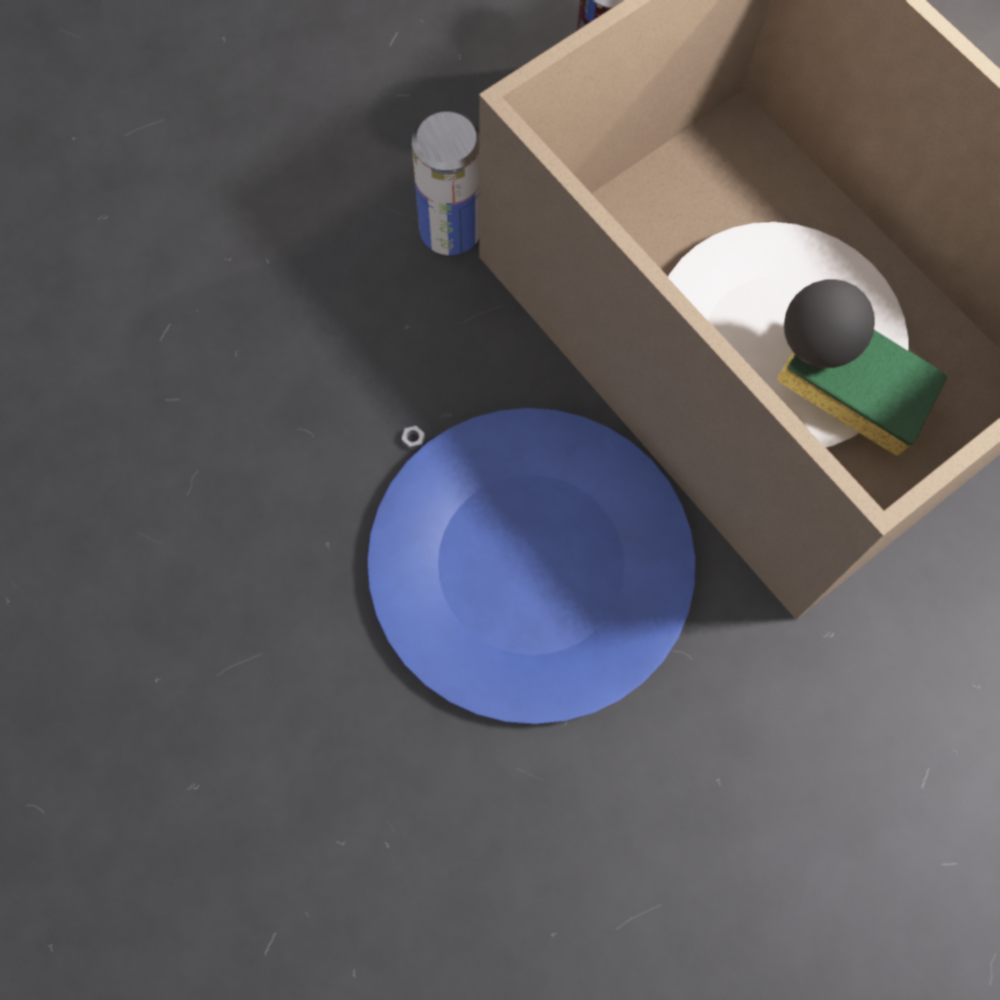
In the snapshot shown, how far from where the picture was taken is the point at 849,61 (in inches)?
38.29

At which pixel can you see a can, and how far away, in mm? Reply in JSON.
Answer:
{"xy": [447, 181], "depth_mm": 951}

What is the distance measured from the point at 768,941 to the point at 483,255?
0.583 metres

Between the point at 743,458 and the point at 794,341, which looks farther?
the point at 794,341

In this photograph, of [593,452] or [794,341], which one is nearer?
[794,341]

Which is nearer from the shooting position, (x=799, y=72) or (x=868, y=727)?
(x=868, y=727)

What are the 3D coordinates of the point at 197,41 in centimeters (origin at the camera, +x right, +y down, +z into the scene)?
(-27.4, -41.6, 112.8)

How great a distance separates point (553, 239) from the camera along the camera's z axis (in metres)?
0.901

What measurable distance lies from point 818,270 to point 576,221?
29.4 cm

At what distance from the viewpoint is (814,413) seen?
1006 millimetres

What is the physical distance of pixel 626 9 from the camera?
2.878ft

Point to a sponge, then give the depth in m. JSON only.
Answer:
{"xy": [872, 391], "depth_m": 0.964}

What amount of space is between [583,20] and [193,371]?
1.413ft

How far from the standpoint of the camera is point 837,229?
1071 millimetres

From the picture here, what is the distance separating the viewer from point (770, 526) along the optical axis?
35.09 inches

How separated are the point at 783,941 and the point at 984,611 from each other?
298 millimetres

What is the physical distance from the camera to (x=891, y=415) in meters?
0.959

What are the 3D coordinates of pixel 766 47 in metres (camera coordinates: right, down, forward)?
(0.225, -0.381, 1.048)

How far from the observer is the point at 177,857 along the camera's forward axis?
2.947 feet
